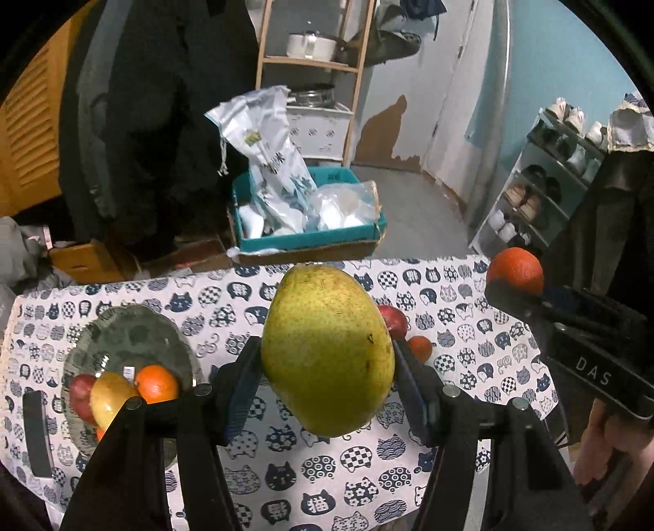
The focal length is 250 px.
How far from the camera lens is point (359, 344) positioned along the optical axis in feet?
0.28

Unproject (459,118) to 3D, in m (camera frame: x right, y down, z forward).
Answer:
(0.938, -1.102, 1.313)

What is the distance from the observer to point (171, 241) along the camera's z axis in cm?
75.2

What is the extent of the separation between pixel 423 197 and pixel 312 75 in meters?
1.09

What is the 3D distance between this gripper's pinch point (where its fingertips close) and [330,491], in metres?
0.23

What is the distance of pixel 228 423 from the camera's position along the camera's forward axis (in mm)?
65

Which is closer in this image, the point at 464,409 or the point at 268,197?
the point at 464,409

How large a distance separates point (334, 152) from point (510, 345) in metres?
0.70

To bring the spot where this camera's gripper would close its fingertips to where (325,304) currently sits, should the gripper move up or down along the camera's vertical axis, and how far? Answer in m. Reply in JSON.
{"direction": "up", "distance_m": 0.024}

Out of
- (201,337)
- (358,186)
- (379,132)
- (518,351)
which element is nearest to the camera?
(201,337)

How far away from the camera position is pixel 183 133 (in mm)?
433

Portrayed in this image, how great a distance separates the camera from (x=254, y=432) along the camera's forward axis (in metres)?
0.24

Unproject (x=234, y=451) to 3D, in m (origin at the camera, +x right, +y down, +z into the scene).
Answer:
(-0.103, 0.199, 0.219)

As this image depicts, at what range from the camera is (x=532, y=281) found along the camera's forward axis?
0.406ft

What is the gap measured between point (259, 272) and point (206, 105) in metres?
0.38

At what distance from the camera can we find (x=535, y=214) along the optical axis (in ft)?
2.65

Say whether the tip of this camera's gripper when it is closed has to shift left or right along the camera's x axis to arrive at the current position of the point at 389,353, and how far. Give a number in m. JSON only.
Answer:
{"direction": "right", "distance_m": 0.026}

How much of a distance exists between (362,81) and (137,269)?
117.6 centimetres

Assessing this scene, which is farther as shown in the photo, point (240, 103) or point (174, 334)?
point (240, 103)

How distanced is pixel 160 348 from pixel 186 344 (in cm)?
8.1

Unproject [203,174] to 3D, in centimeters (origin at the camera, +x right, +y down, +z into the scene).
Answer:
(-28.5, -23.8, 50.5)

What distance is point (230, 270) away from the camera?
382 mm

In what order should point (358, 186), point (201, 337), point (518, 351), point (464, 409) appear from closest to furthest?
point (464, 409) < point (201, 337) < point (518, 351) < point (358, 186)

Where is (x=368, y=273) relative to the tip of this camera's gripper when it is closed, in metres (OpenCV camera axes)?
(0.076, -0.040, 0.306)

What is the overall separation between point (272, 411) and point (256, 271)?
217 millimetres

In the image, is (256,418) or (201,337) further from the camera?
(201,337)

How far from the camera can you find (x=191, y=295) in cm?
35.3
